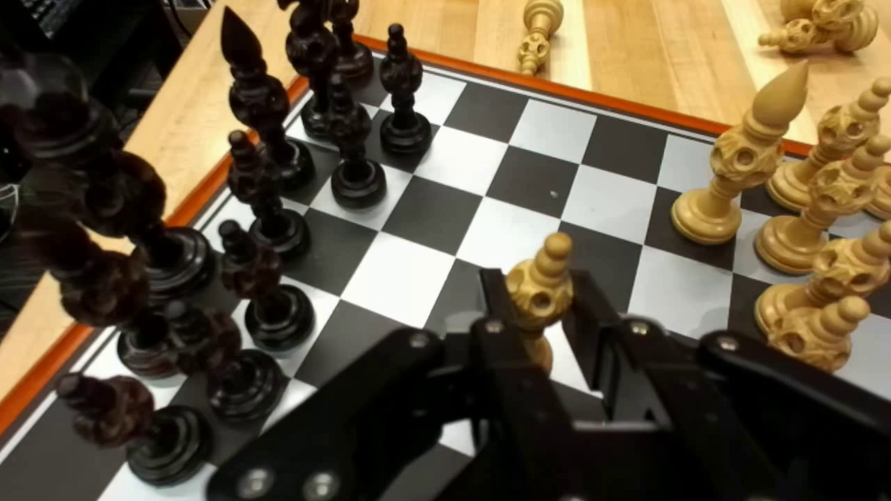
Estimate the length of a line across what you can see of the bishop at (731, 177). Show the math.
Real span ≈ 8.5 cm
Endpoints: (690, 239), (808, 66)
Span in the image = sqrt((808 - 690)^2 + (239 - 66)^2) = 209 px
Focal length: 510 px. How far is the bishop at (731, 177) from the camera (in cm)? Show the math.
Distance from the camera = focal length * real span / span in the image = 510 * 8.5 / 209 = 20.7 cm
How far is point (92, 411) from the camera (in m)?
0.144
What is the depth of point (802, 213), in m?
0.218
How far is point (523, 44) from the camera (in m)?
0.341
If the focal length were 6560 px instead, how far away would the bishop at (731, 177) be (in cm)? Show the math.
Distance from the camera = focal length * real span / span in the image = 6560 * 8.5 / 209 = 266.8 cm
